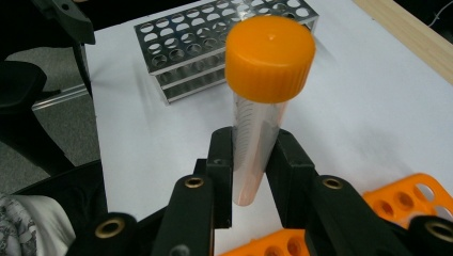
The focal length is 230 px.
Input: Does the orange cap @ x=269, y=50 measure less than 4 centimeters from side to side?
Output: yes
